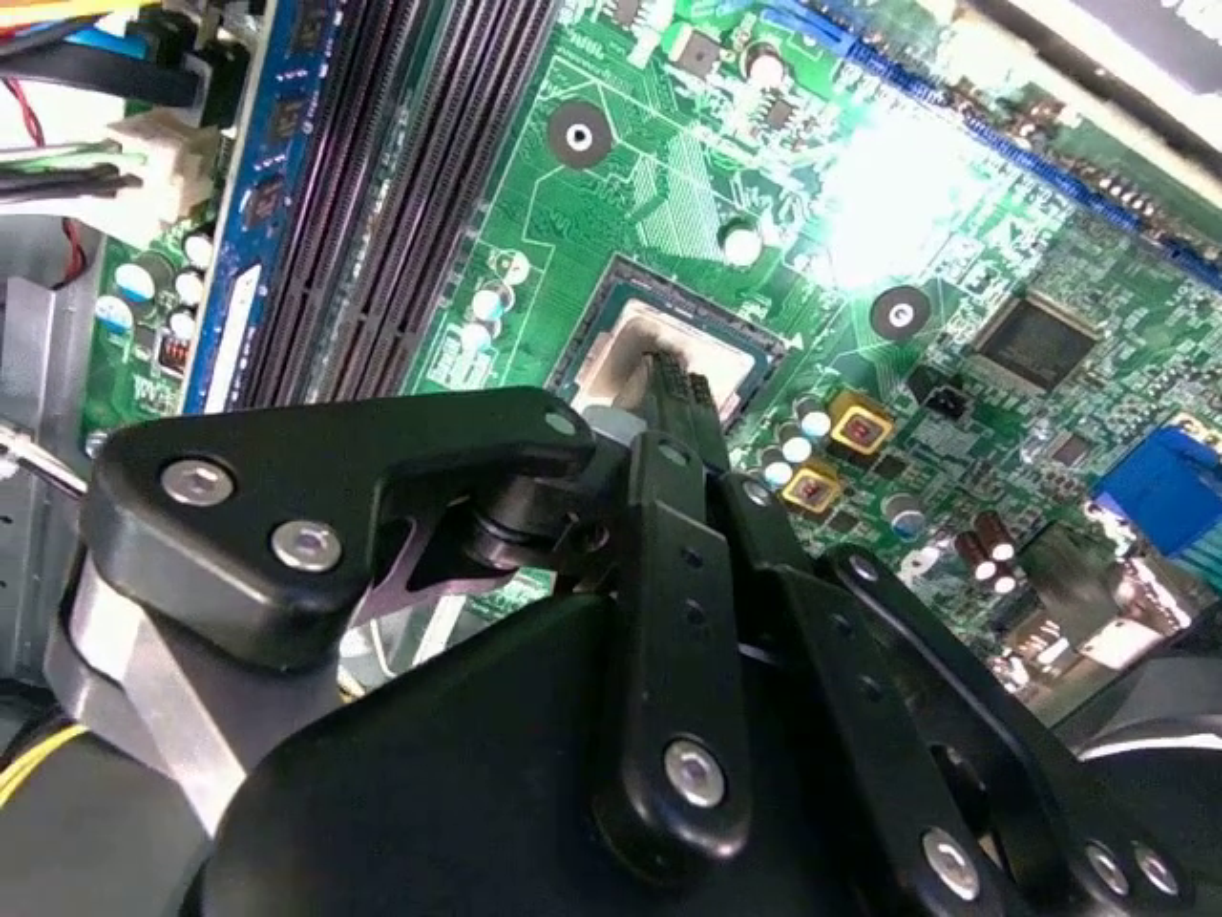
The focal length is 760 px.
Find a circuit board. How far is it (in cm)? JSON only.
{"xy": [791, 190], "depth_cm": 14.7}
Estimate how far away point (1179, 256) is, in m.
0.139
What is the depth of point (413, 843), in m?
0.055
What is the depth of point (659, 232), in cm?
15.3
